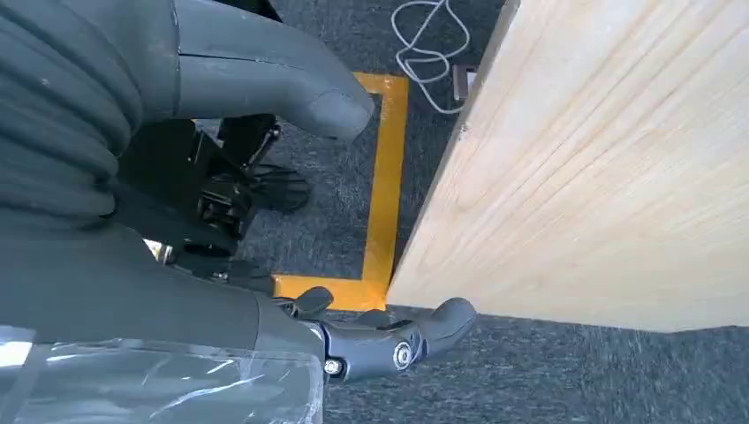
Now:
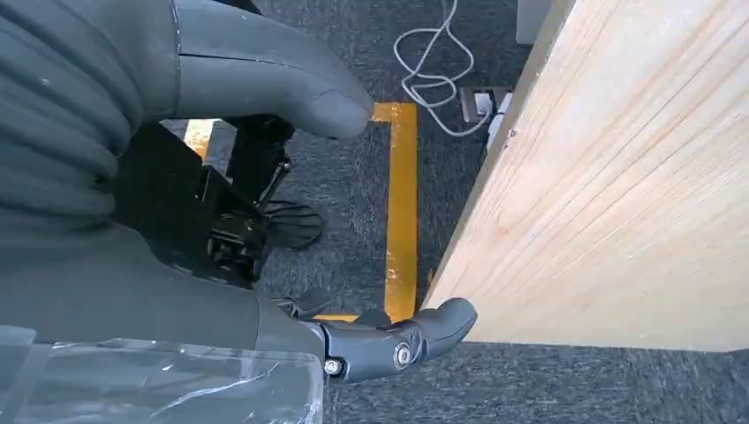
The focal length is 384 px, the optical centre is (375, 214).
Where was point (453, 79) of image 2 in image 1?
[447, 56]
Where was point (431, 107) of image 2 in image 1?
[423, 83]
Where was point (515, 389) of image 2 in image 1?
[476, 355]
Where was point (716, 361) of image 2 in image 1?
[659, 340]
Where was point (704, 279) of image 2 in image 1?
[640, 265]
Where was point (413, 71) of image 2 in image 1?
[409, 44]
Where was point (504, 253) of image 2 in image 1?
[465, 229]
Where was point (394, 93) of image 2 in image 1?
[388, 65]
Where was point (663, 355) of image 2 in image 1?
[613, 332]
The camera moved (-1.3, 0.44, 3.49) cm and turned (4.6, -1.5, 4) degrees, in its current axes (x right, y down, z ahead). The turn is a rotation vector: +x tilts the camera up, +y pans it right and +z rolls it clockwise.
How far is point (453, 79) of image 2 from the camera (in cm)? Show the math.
In image 1: (447, 56)
Lens distortion: small
With the camera's turn undone = (447, 56) rotated by (-4.6, 1.5, -4) degrees = (445, 85)
Disparity in x = 445 - 453 = -8 px, too small to triangulate
Estimated depth ≈ 104.0 cm
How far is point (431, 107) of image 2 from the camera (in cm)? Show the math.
In image 1: (423, 83)
Lens distortion: small
With the camera's turn undone = (423, 83) rotated by (-4.6, 1.5, -4) degrees = (424, 113)
Disparity in x = 424 - 431 = -7 px, too small to triangulate
Estimated depth ≈ 99.2 cm
